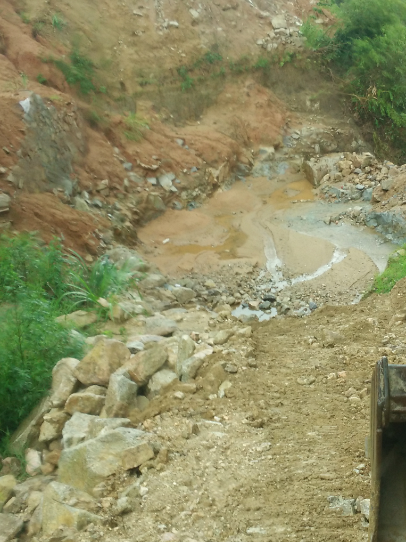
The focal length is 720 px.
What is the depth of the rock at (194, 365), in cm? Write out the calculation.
Edge pixels: (178, 376), (212, 353)
Physical size: about 29.0 cm
Size in pixels = sqrt((212 - 178)^2 + (376 - 353)^2) = 41 px
Distance from the camera = focal length * physical size / size in pixels = 720 * 29.0 / 41 = 509.3 cm
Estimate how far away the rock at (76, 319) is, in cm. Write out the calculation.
Edge pixels: (58, 323), (95, 312)
Physical size: about 33.6 cm
Size in pixels = sqrt((95 - 58)^2 + (323 - 312)^2) = 39 px
Distance from the camera = focal length * physical size / size in pixels = 720 * 33.6 / 39 = 620.3 cm
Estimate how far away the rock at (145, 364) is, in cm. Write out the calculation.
Edge pixels: (163, 344), (130, 378)
Physical size: about 32.3 cm
Size in pixels = sqrt((163 - 130)^2 + (378 - 344)^2) = 47 px
Distance from the camera = focal length * physical size / size in pixels = 720 * 32.3 / 47 = 494.8 cm
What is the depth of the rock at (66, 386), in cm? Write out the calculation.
Edge pixels: (66, 357), (62, 407)
Physical size: about 34.3 cm
Size in pixels = sqrt((66 - 62)^2 + (407 - 357)^2) = 50 px
Distance from the camera = focal length * physical size / size in pixels = 720 * 34.3 / 50 = 493.9 cm
